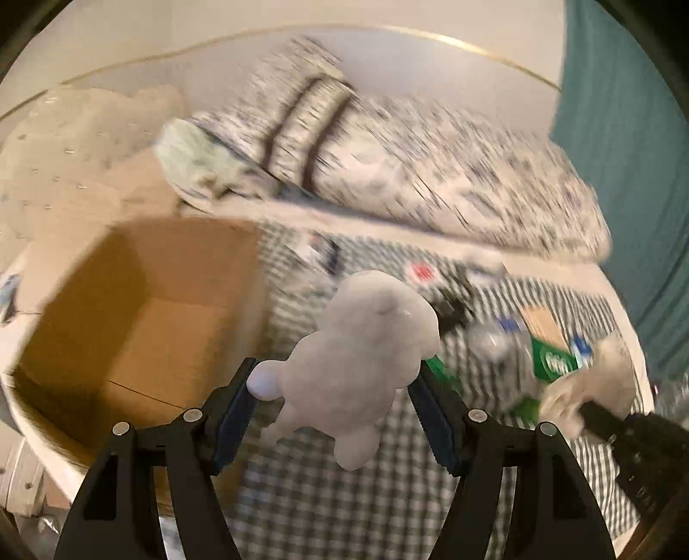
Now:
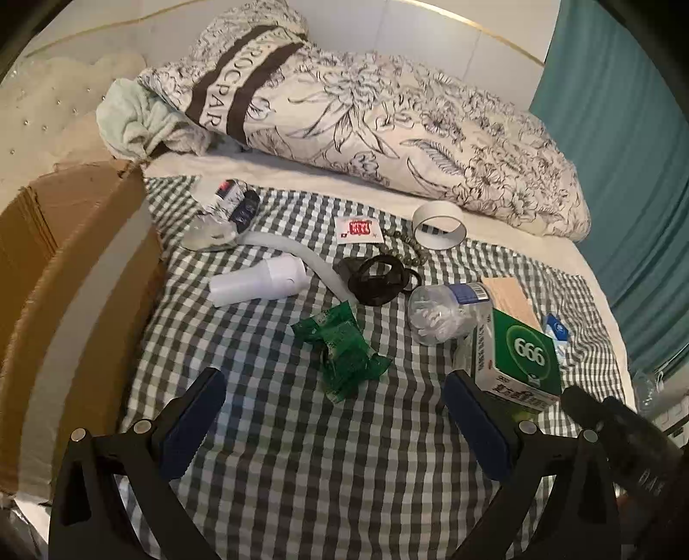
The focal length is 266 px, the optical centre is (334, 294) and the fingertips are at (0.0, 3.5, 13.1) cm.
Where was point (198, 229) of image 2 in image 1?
[296, 275]
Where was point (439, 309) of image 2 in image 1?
[494, 342]
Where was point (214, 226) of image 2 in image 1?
[310, 273]
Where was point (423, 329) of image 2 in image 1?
[480, 354]
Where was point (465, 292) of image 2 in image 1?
[510, 324]
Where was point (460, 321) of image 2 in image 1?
[508, 349]
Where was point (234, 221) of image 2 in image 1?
[326, 269]
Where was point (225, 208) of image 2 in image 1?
[319, 259]
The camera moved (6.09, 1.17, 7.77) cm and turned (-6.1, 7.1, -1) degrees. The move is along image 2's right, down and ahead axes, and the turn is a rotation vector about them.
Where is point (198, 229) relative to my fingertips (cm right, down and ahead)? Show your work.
Same point in image 1: (296, 275)
Lens distortion: too large to triangulate
Estimated depth ≈ 26.5 cm
Right of the camera ≈ -15.4 cm
Down from the camera ≈ -7.4 cm
Offset = (right, down, depth) - fingertips = (-15.4, -7.4, 26.5) - (0.0, 3.5, 13.1) = (-15.4, -10.9, 13.4) cm
If I closed now, would that point be between the fingertips? no
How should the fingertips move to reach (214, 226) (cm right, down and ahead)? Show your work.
Same point in image 1: (310, 273)
Lens distortion: too large to triangulate
Estimated depth ≈ 26.7 cm
Right of the camera ≈ -13.4 cm
Down from the camera ≈ -7.6 cm
Offset = (right, down, depth) - fingertips = (-13.4, -7.6, 26.7) - (0.0, 3.5, 13.1) = (-13.4, -11.1, 13.6) cm
If I closed now, would that point be between the fingertips? no
